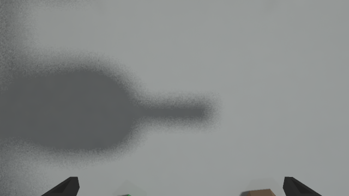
Question: Roughly how far is pixel [334, 103] from pixel [99, 69] in the actual scene? Give it in cm. Return JSON.
Answer: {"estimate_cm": 14.7}

Question: For this image, determine the depth of pixel [69, 71]. Give it in cm. Return JSON.
Answer: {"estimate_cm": 16.4}

Question: Measure pixel [322, 73] to pixel [300, 86], straight line. Give it in cm. Return JSON.
Answer: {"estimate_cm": 1.4}

